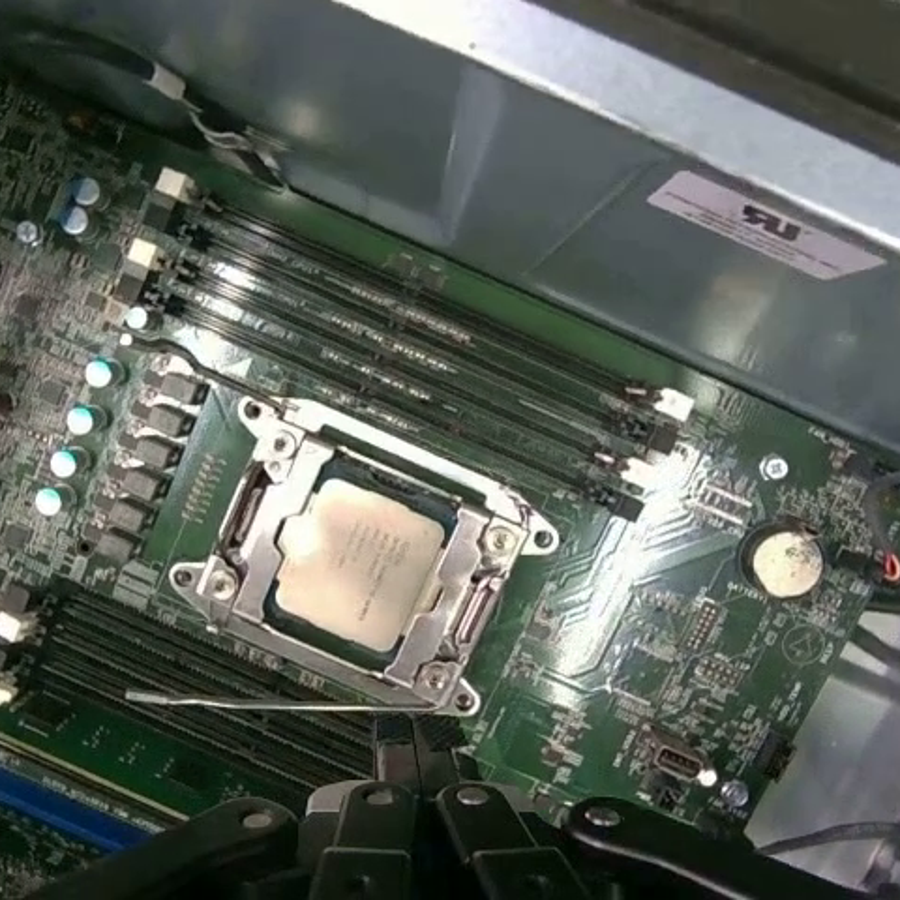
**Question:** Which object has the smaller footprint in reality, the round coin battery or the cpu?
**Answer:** the round coin battery

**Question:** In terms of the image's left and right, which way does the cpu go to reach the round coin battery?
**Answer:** right

